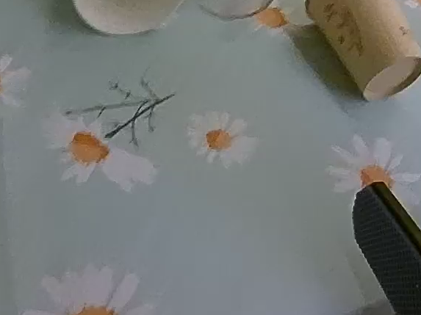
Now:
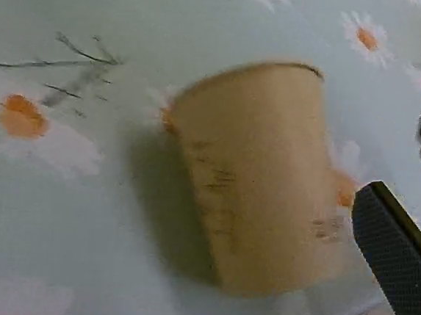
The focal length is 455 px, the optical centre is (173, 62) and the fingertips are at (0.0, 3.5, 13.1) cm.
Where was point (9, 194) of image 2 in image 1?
[79, 206]
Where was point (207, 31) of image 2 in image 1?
[238, 67]
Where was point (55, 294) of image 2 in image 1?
[123, 281]
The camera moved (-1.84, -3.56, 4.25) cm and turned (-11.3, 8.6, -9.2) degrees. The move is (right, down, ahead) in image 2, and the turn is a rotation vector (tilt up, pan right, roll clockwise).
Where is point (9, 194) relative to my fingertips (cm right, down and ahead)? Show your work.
In image 1: (79, 206)
Lens distortion: large, but it has little effect on this depth
Without the rotation = (79, 206) rotated by (11.3, -8.6, 9.2) degrees = (-5, 94)
Disparity in y = 94 − 194 = -100 px
Pixels from centre = 94 − 62 = 32 px
Depth = (focal length × move down − pixels from centre × move ahead) ÷ disparity = (455 × (-3.56) − 32 × 4.25) ÷ (-100) = (-1619.8 − 136) ÷ (-100) = -1755.8 ÷ (-100) = 17.6 cm
Right of the camera ≈ -6.9 cm
Down from the camera ≈ 5.5 cm
From the fingertips = (right, down, depth) − fingertips = (-6.9, 5.5, 17.6) − (0.0, 3.5, 13.1) = (-6.9, 2.0, 4.5) cm
Between the fingers? no
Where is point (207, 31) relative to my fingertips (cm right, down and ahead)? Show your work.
In image 1: (238, 67)
Lens distortion: small
Without the rotation = (238, 67) rotated by (11.3, -8.6, 9.2) degrees = (175, -18)
Disparity in y = -18 − 31 = -49 px
Pixels from centre = -18 − 62 = -80 px
Depth = (focal length × move down − pixels from centre × move ahead) ÷ disparity = (455 × (-3.56) − (-80) × 4.25) ÷ (-49) = (-1619.8 − (-340)) ÷ (-49) = -1279.8 ÷ (-49) = 26.1 cm
Right of the camera = (x − centre x) × depth ÷ focal length = (207 − 173) × 26.1 ÷ 455 = 2.0 cm
Down from the camera = (y − centre y) × depth ÷ focal length = (31 − 62) × 26.1 ÷ 455 = -1.8 cm
From the fingertips = (right, down, depth) − fingertips = (2.0, -1.8, 26.1) − (0.0, 3.5, 13.1) = (2.0, -5.3, 13.0) cm
Between the fingers? no
